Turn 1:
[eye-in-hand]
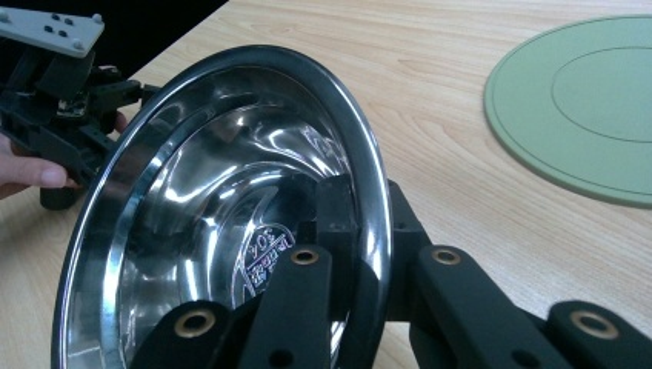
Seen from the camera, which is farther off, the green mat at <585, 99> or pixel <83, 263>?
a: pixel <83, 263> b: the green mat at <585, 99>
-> b
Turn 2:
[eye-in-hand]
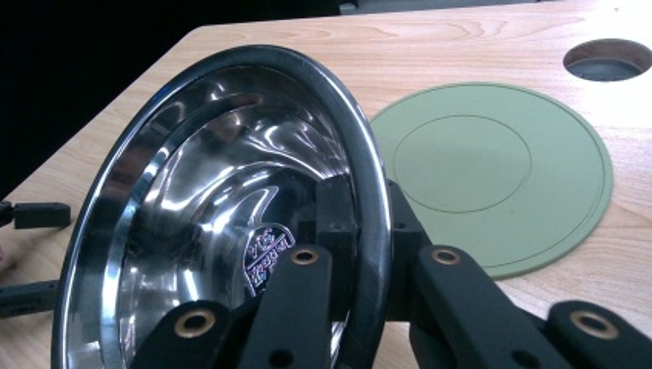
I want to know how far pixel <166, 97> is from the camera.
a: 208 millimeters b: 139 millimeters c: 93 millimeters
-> b
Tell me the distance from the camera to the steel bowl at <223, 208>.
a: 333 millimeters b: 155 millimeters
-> b
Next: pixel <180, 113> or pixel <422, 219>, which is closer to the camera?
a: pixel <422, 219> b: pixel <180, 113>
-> b
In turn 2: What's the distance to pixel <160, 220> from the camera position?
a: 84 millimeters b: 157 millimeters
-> b
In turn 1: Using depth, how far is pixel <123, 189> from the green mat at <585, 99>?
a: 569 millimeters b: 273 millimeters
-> b
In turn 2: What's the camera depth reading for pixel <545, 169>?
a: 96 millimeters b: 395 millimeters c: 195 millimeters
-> c
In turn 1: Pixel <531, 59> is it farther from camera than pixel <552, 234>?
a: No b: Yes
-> b
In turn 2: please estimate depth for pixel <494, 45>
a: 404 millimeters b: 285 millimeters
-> b
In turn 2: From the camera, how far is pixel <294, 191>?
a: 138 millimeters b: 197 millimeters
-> a
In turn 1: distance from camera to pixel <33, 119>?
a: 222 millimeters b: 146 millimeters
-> a
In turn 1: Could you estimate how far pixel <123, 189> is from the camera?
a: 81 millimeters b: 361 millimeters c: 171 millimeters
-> c
